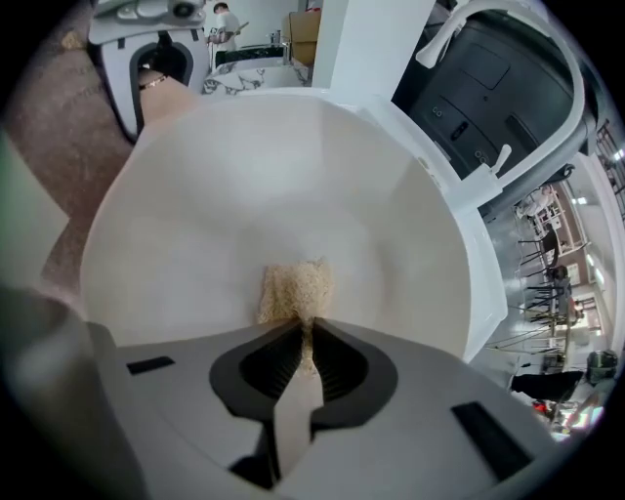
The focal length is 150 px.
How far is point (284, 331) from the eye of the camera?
0.288 ft

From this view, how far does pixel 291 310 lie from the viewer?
0.112 meters

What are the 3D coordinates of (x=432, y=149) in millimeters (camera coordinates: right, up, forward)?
(305, 244, 268)

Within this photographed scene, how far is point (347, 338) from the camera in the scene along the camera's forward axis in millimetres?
72

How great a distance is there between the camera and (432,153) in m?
0.268

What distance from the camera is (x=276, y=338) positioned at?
7.6 centimetres

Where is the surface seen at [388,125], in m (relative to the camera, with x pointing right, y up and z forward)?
(0.205, 0.322, 0.299)

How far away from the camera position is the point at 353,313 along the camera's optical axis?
0.508 feet

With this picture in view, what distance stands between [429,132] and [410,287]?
0.637 meters

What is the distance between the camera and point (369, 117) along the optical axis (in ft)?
1.040

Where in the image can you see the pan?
(292,155)

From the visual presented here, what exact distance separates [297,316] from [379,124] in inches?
18.26

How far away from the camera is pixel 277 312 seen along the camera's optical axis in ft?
0.375
